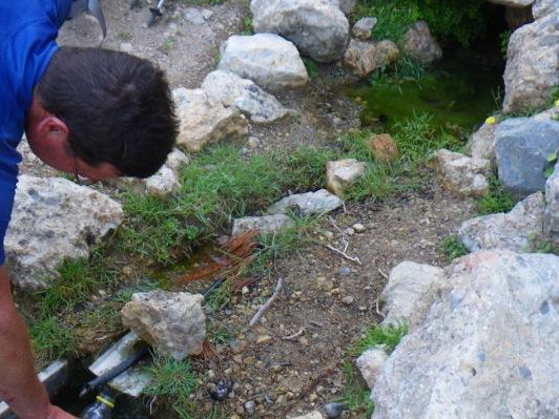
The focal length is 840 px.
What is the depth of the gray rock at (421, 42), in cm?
565.2
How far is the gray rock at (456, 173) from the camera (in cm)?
409.0
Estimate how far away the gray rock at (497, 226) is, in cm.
354.3
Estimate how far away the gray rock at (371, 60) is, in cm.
546.9
